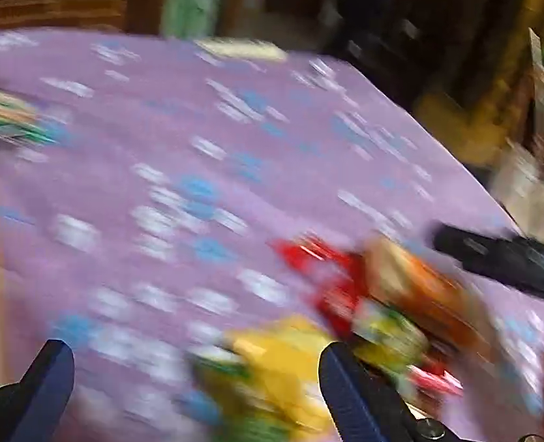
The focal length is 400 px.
In camera coordinates, the point at 7,12 has a depth of 0.80 meters.
The point at 417,45 lies at roughly 2.99 meters from the camera.
Checking the point at 354,46 against the point at 242,411, the one with less depth is the point at 242,411.
